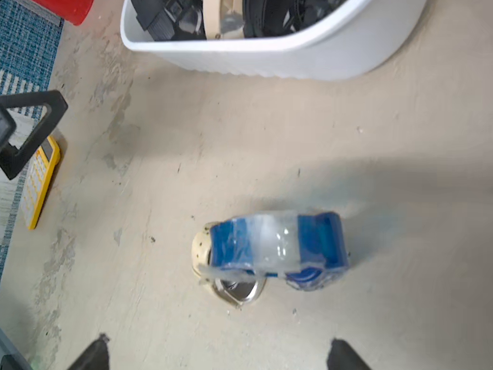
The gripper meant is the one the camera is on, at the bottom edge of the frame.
(1) Compute the left/right, up/down and forward/back components of the move to the white storage box @ (349, 43), in the hand frame. [centimetres] Positive means right and up and forward.
Solution: (6.1, 7.4, 10.2)
